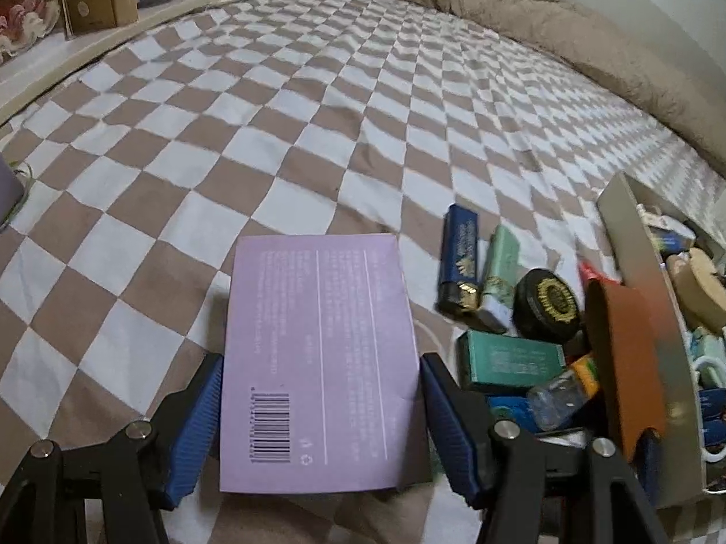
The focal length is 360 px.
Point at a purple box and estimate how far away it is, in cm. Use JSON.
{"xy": [308, 422], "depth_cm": 9.9}
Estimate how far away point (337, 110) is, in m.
0.27
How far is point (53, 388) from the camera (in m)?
0.12
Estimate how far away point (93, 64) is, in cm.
28.0
